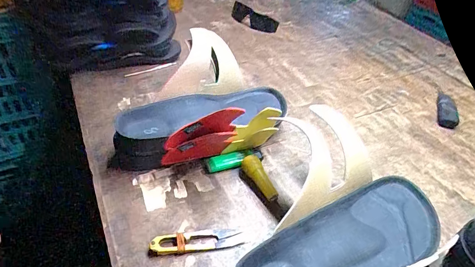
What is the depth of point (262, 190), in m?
0.416
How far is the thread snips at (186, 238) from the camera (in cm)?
36.8
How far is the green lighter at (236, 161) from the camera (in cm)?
46.0
